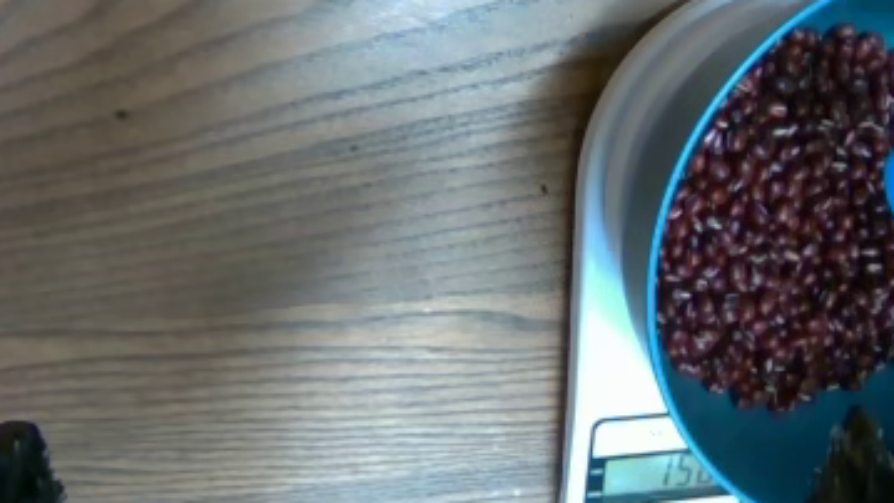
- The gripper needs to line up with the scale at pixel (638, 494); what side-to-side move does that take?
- From here, 7 cm to the right.
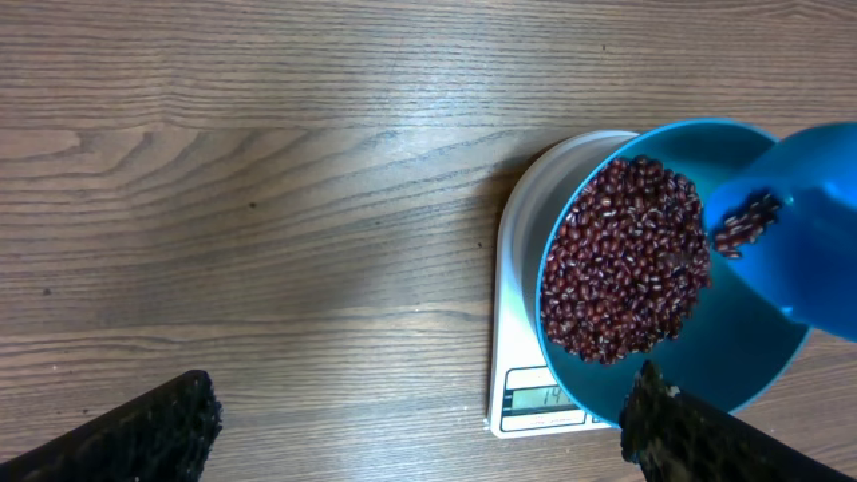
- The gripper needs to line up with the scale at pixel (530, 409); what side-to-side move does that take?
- From here, 7 cm to the right.
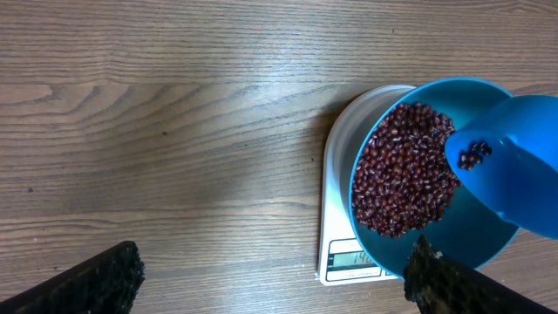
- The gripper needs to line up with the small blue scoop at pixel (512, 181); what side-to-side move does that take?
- From here, 15 cm to the right.
